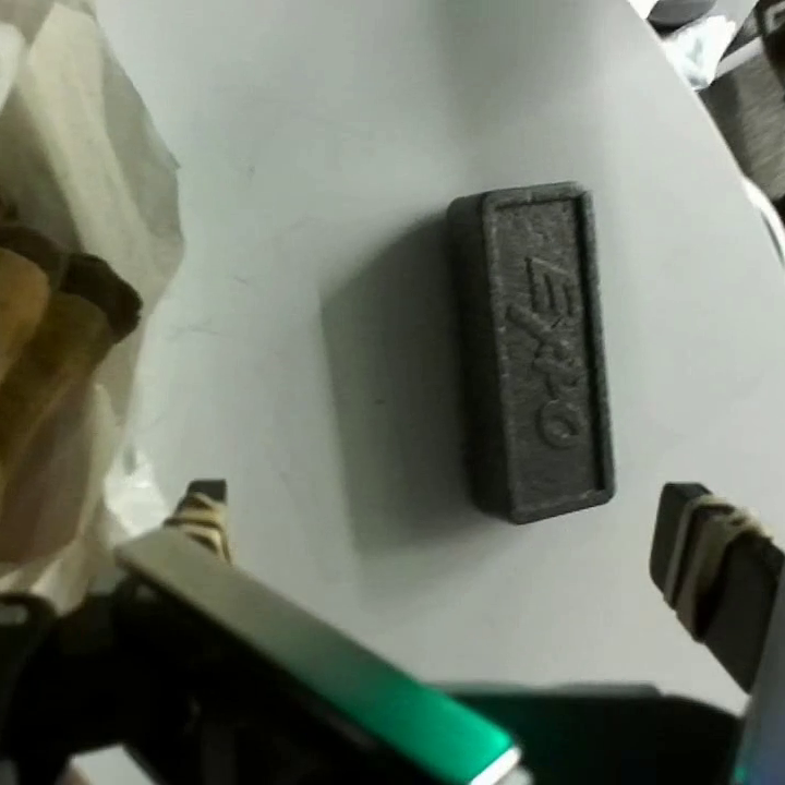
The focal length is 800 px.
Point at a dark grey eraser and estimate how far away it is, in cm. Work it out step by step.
Position in the image: (539, 459)
Edge pixels: (517, 189), (544, 518)
Span in pixels = √((544 − 517)² + (518 − 189)²) = 330 px
Real span ≈ 12.5 cm
Distance = focal length × real span / span in pixels = 800 × 12.5 / 330 = 30.3 cm
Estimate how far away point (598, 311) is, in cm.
30.7
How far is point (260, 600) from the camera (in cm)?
10.1
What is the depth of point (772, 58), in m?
1.446
